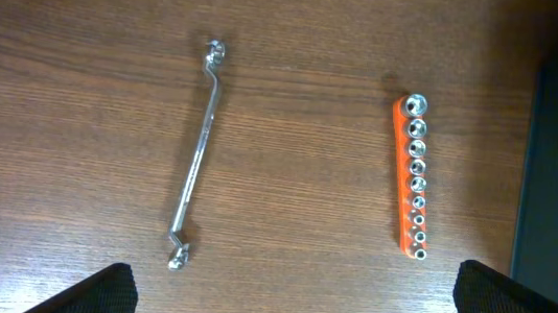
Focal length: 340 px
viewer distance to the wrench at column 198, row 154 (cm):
25
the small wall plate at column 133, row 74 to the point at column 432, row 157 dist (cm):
not found
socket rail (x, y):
column 413, row 175
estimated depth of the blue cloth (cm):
not in frame
